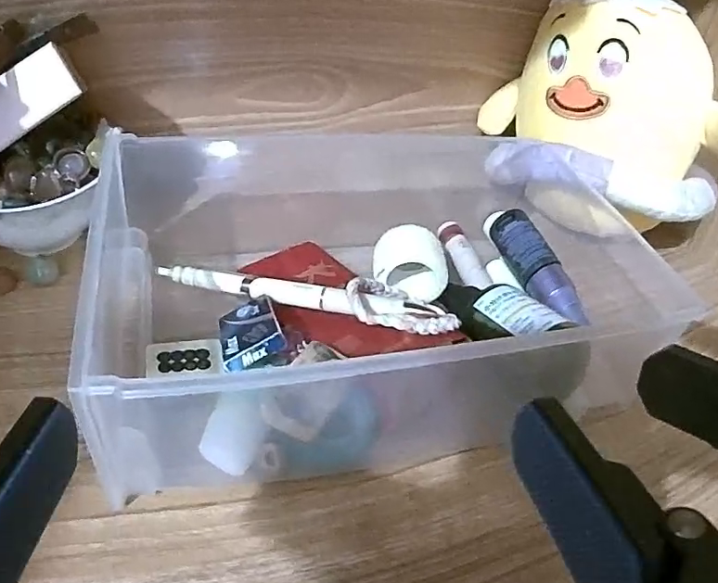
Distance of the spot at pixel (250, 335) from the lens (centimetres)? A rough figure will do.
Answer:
25 cm
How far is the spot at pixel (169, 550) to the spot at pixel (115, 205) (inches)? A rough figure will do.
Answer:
6 in
